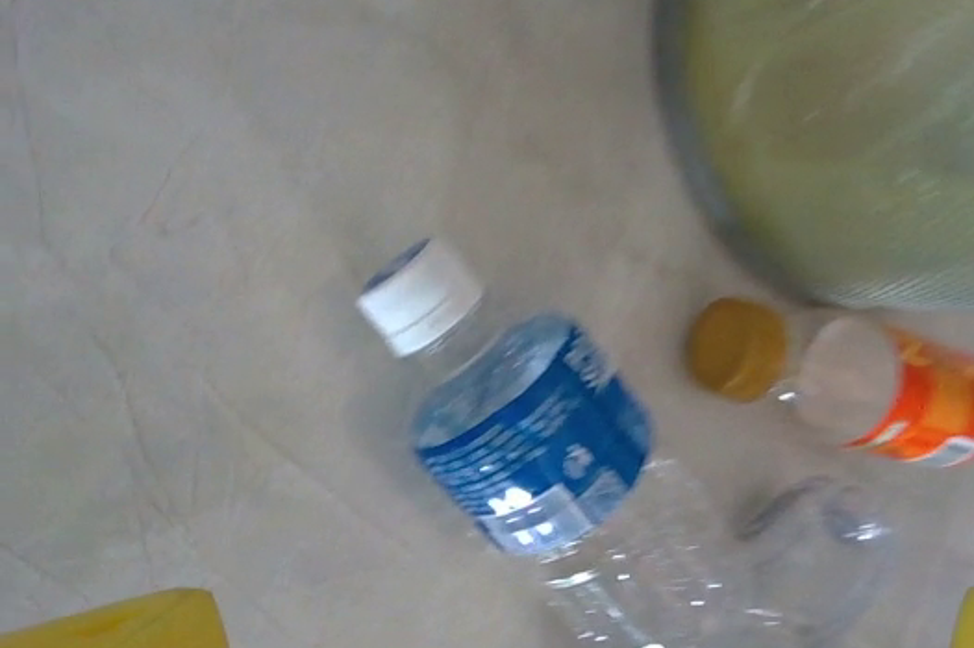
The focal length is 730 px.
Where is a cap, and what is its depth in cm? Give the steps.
Position in the image: (426, 289)
Edge pixels: (376, 331), (464, 259)
Size in the image = sqrt((464 - 376)^2 + (331 - 259)^2) = 114 px
Actual size: about 3.1 cm
Distance from the camera = focal length * actual size / size in the image = 730 * 3.1 / 114 = 19.9 cm
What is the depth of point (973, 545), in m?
0.443
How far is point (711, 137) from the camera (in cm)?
28.4
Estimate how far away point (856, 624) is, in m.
0.373
